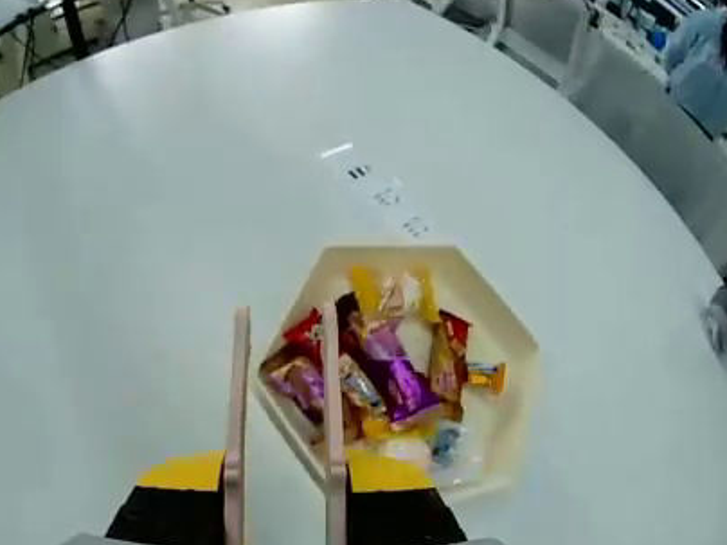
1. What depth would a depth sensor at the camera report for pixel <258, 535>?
~19.7 cm
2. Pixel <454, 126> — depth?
~48.0 cm
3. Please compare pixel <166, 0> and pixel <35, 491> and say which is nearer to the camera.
pixel <35, 491>
